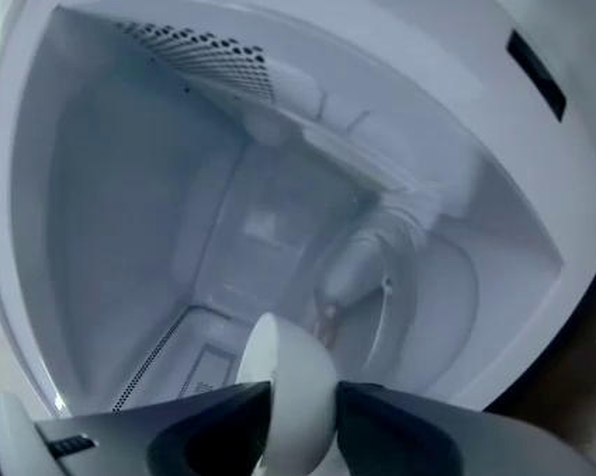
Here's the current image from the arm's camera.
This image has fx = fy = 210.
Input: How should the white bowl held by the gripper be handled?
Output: It should be gripped firmly but gently and kept clear of the surrounding walls so that it is not dropped or knocked.
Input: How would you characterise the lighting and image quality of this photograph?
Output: Dim, bluish and slightly blurred.
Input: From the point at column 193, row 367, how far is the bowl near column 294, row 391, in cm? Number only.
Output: 24.7
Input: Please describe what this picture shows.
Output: The picture shows a gripper holding a white bowl in front of the open, pale interior of what appears to be a microwave oven.
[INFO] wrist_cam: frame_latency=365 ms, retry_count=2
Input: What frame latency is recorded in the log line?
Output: The recorded frame latency is 365 ms.
